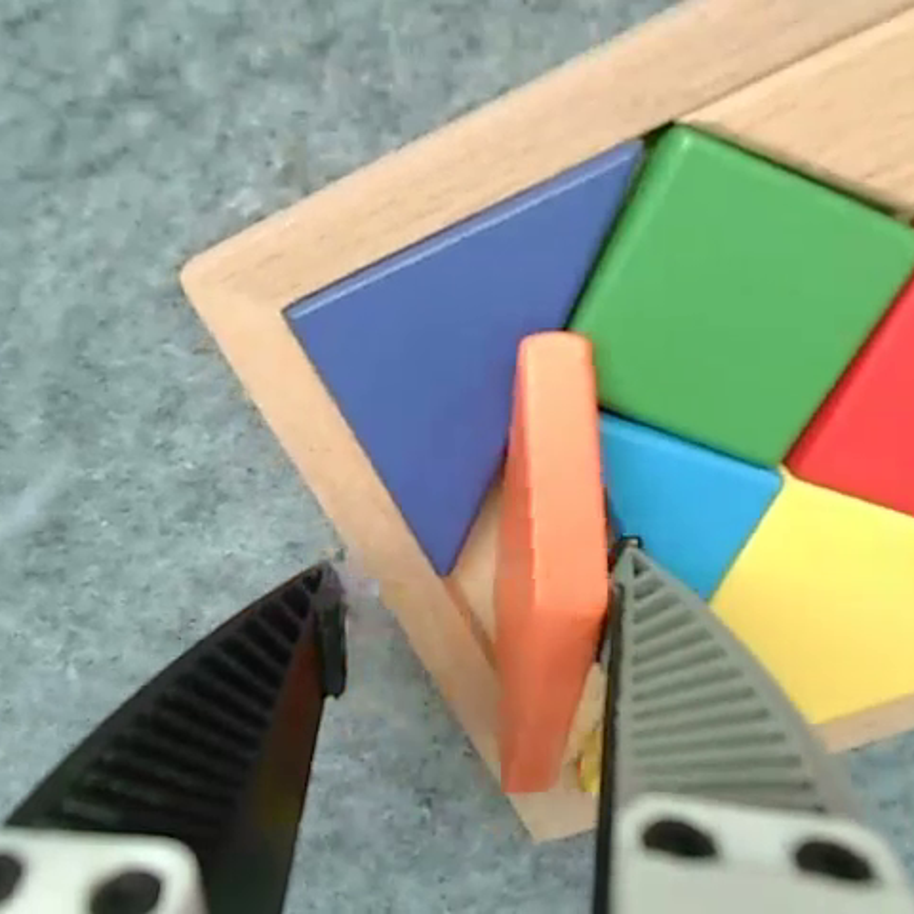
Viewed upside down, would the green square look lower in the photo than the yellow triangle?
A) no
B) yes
B
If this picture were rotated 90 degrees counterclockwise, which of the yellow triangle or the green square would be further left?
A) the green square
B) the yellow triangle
A
